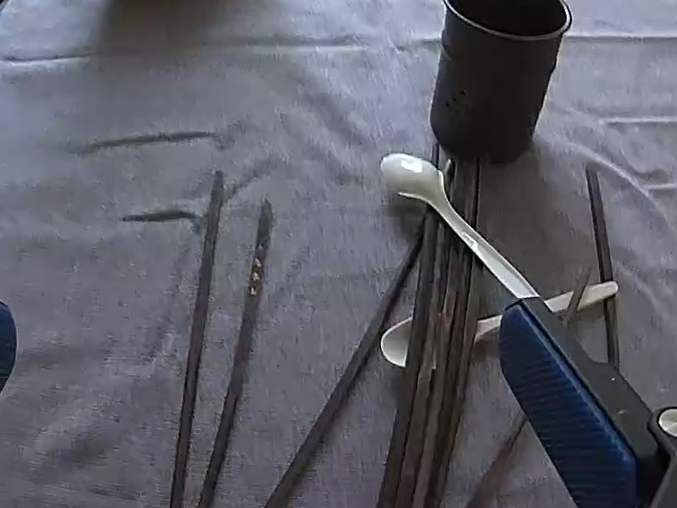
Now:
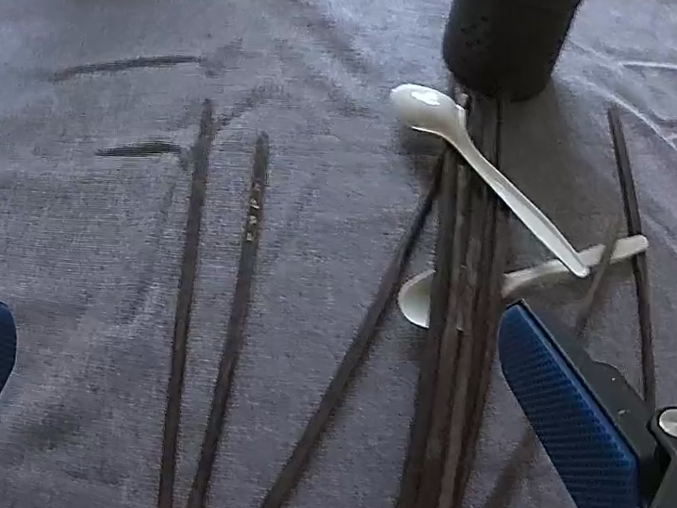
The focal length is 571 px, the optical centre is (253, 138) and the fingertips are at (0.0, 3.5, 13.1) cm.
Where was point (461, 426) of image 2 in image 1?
[432, 453]
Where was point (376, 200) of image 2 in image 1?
[366, 257]
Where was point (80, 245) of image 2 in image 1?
[106, 298]
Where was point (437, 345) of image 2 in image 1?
[413, 382]
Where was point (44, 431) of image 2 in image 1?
[73, 455]
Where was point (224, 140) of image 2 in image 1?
[233, 207]
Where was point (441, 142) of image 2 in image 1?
[424, 205]
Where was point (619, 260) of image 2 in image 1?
[589, 305]
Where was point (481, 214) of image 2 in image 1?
[457, 267]
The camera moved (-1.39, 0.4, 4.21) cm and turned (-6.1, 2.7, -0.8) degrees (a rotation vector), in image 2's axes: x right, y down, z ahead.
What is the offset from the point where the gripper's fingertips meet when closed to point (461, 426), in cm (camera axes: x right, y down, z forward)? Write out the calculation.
Same point in image 1: (432, 453)
Lens distortion: large, but it has little effect on this depth
With the camera's turn undone = (432, 453) rotated by (6.1, -2.7, 0.8) degrees = (391, 377)
Disparity in x = 391 - 461 = -70 px
Pixels from centre = 391 - 253 = 138 px
Depth = (focal length * move right - pixels from centre * move ahead) / disparity = (571 * (-1.39) - 138 * 4.21) / (-70) = (-793.69 - 580.98) / (-70) = -1374.67 / (-70) = 19.6 cm
Right of the camera ≈ 8.3 cm
Down from the camera ≈ 11.4 cm
From the fingertips = (right, down, depth) - fingertips = (8.3, 11.4, 19.6) - (0.0, 3.5, 13.1) = (8.3, 7.9, 6.5) cm
Between the fingers? no
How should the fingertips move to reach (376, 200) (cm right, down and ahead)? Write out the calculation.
Same point in image 1: (366, 257)
Lens distortion: small
With the camera's turn undone = (366, 257) rotated by (6.1, -2.7, 0.8) degrees = (335, 195)
Disparity in x = 335 - 376 = -41 px
Pixels from centre = 335 - 253 = 82 px
Depth = (focal length * move right - pixels from centre * move ahead) / disparity = (571 * (-1.39) - 82 * 4.21) / (-41) = (-793.69 - 345.22) / (-41) = -1138.91 / (-41) = 27.8 cm
Right of the camera = (x - centre x) * depth / focal length = (376 - 253) * 27.8 / 571 = 6.0 cm
Down from the camera = (y - centre y) * depth / focal length = (200 - 138) * 27.8 / 571 = 3.0 cm
From the fingertips = (right, down, depth) - fingertips = (6.0, 3.0, 27.8) - (0.0, 3.5, 13.1) = (6.0, -0.5, 14.7) cm
Between the fingers? no
